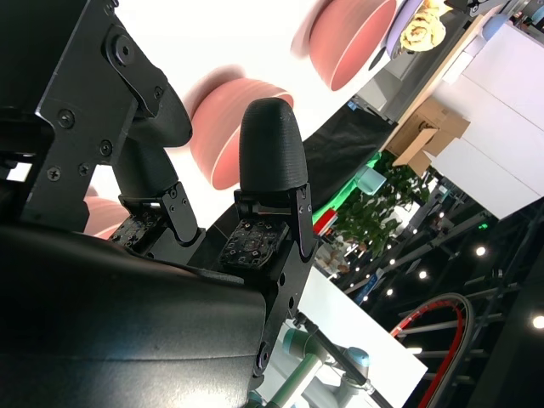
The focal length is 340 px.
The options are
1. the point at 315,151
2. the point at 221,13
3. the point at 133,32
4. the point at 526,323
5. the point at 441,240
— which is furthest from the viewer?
the point at 441,240

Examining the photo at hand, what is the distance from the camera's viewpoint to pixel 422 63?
1989 millimetres

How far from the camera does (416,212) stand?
562.0 cm

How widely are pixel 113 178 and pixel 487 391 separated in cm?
420.8

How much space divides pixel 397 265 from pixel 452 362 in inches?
78.79

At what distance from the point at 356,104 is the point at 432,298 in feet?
15.464

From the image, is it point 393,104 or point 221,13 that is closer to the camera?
point 221,13

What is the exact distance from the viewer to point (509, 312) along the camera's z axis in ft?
12.229

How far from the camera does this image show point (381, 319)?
18.326ft

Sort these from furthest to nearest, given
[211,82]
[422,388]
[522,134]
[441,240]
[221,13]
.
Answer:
[441,240] > [422,388] > [522,134] > [211,82] > [221,13]

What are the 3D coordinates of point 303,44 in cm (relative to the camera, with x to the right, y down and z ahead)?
(3.6, -20.1, 41.5)

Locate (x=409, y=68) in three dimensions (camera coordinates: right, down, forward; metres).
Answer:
(0.830, -0.850, 2.050)

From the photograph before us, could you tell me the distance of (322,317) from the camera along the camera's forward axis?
217.0cm

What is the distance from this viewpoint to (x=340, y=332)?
213.6 cm

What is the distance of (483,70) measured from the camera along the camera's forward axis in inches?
79.43

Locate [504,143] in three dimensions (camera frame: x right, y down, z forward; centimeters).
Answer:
(155.2, -42.6, 223.8)

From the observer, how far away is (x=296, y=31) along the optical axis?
37.9 cm

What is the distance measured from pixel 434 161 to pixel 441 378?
107.69 inches

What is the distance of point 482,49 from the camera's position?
1932 millimetres

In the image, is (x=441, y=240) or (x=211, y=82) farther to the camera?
(x=441, y=240)

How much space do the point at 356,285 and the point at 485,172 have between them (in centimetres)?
383.6

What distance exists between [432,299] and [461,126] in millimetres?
3388

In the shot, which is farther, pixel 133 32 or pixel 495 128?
pixel 495 128
